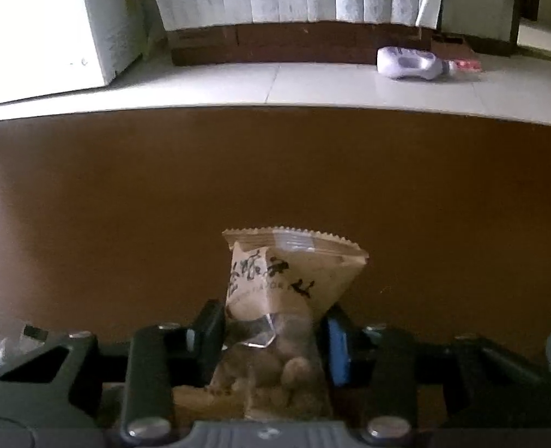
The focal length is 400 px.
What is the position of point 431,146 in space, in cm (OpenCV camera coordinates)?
(11.3, -5.5, 27.5)

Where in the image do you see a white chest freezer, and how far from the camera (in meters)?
(41,0), 1.333 meters

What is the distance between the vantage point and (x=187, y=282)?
0.200m

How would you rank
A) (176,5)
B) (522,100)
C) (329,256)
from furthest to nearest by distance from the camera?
(176,5), (522,100), (329,256)

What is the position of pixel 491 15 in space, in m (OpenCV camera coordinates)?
(1.120, -1.050, 1.659)

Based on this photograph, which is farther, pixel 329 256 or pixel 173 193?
pixel 173 193

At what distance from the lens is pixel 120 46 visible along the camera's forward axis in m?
1.710

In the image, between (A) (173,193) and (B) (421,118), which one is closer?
(A) (173,193)

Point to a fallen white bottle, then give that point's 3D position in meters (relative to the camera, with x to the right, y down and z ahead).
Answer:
(415, 63), at (0.548, -0.618, 1.426)

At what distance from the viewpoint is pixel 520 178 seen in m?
0.242

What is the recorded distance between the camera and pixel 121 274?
0.205 metres

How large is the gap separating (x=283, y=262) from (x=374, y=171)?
14.8cm

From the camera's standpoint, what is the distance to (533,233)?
0.668ft

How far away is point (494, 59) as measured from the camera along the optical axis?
1707 millimetres

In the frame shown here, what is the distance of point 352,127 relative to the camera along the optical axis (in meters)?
0.300

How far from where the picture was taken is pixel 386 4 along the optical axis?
4.607 feet

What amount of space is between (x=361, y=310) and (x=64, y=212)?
0.655 ft

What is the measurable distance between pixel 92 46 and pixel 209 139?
1.558 m

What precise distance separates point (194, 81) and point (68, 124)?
52.74 inches
